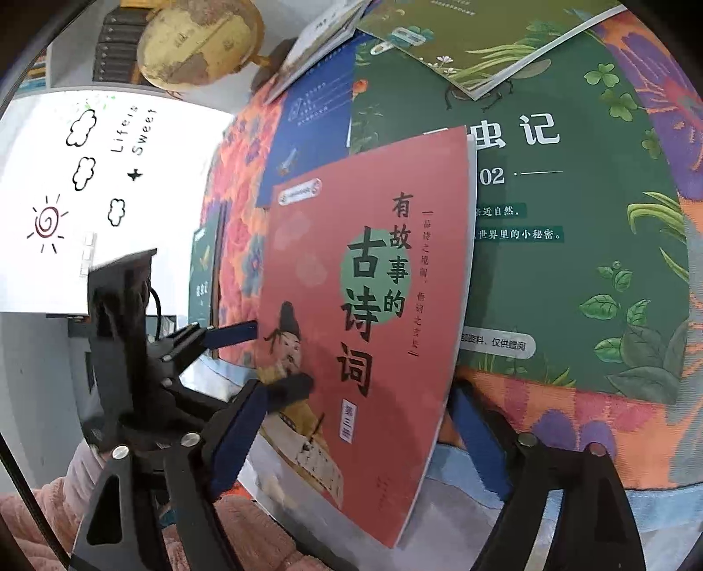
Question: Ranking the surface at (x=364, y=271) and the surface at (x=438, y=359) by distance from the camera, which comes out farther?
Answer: The surface at (x=364, y=271)

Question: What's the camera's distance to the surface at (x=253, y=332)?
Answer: Approx. 22 cm

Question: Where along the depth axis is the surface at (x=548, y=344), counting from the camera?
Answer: Approx. 8 cm

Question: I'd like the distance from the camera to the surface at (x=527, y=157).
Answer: Approx. 8 cm

